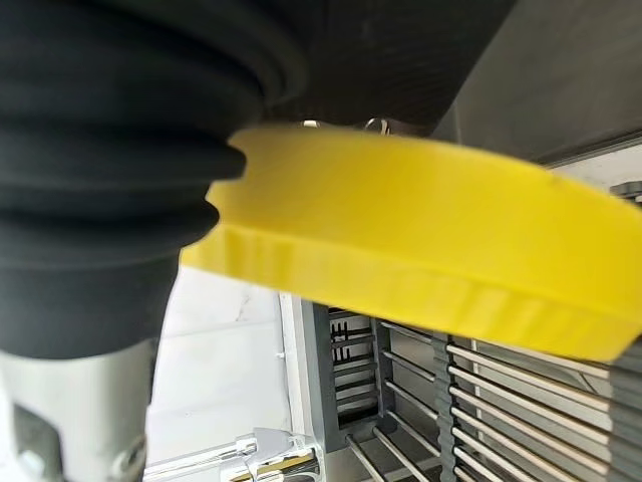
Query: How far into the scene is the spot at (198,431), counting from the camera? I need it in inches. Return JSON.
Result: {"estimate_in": 17.7}
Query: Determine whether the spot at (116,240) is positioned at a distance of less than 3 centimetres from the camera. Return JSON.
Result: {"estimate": false}
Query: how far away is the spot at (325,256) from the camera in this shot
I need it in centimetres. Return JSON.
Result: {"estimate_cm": 7.5}
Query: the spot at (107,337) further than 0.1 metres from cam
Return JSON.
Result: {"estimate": false}
